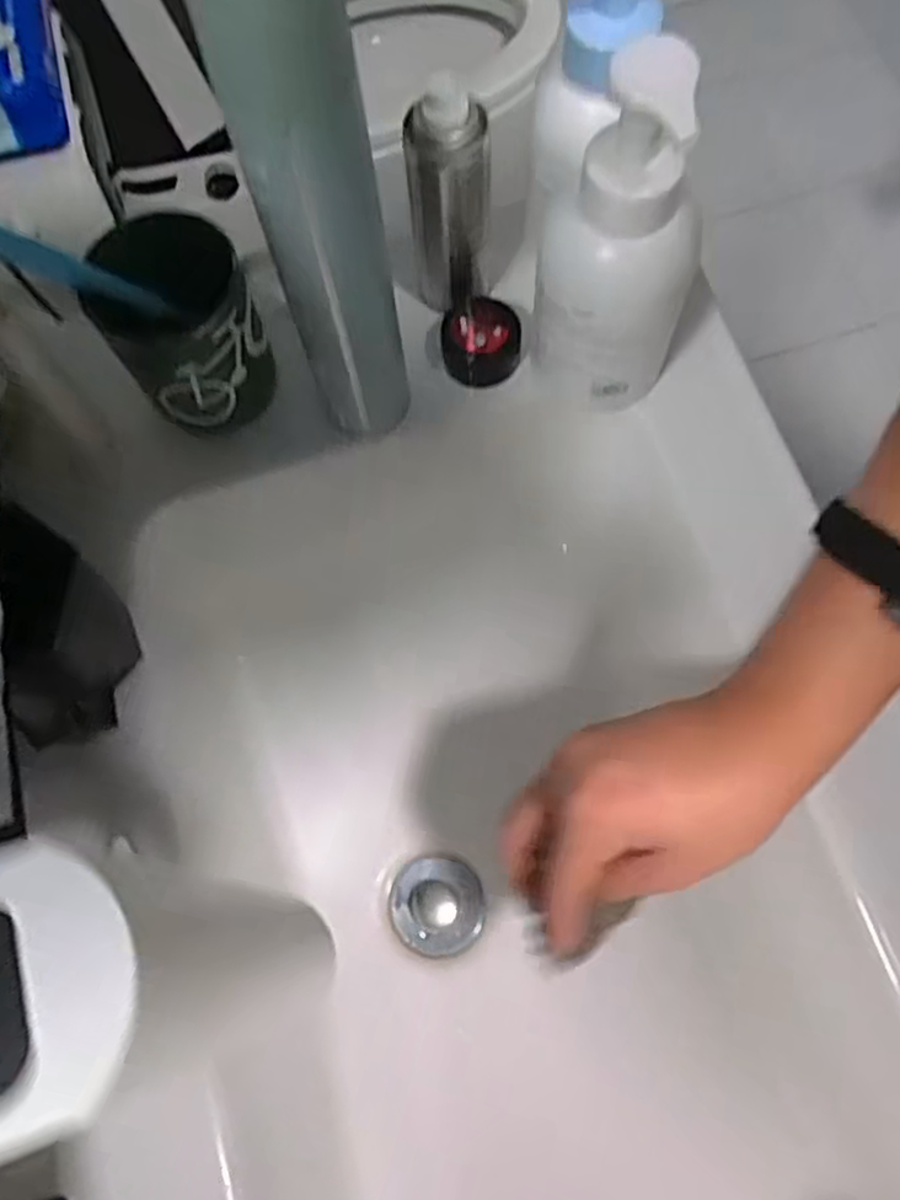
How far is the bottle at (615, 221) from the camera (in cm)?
39.9
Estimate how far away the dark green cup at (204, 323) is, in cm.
44.3
